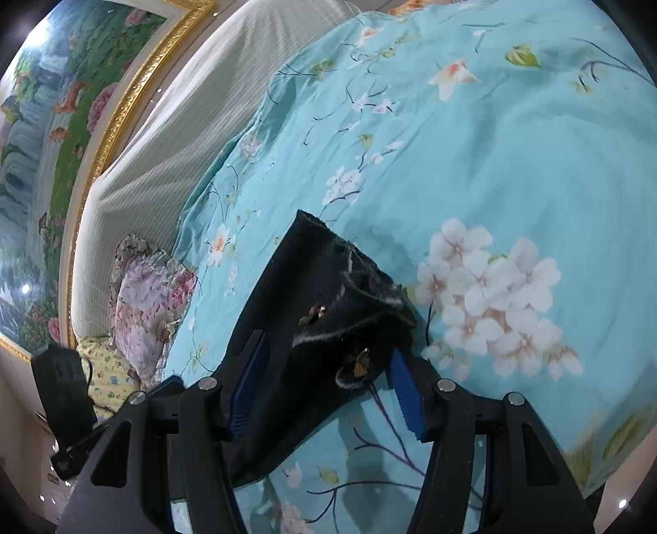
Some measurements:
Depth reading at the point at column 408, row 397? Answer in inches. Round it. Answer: It's about 3 inches away.
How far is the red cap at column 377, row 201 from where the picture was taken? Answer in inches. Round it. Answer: There isn't a red cap in this view.
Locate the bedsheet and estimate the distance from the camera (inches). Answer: column 513, row 144, 4 inches
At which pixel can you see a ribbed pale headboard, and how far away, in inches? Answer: column 173, row 132, 19 inches
